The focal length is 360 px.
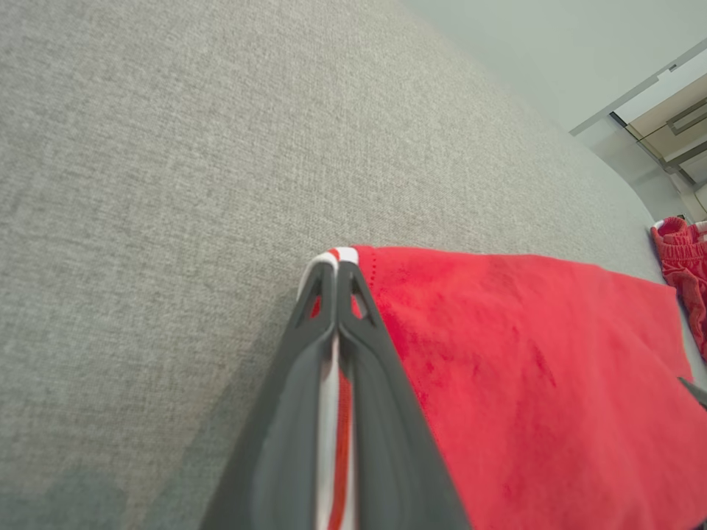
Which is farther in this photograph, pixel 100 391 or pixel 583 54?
pixel 583 54

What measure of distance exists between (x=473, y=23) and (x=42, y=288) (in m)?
0.720

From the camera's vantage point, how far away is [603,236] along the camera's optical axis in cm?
30.2

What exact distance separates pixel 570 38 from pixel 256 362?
2.558 ft

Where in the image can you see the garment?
[530, 354]

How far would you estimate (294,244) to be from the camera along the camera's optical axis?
123 mm

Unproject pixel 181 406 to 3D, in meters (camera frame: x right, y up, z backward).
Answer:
(-0.045, -0.038, -0.091)

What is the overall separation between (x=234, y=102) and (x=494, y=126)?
0.202 metres

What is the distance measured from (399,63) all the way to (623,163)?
293.3cm

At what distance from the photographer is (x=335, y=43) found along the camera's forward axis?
18.4 centimetres

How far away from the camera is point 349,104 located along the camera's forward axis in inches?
6.57

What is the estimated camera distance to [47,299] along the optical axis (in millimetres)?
79

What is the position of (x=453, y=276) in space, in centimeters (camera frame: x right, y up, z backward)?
(3.7, -0.4, -13.8)

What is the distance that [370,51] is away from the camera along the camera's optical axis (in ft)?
0.661

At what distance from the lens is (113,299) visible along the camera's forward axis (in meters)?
0.087

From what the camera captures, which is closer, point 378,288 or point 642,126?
point 378,288

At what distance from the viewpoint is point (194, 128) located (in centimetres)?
11.4
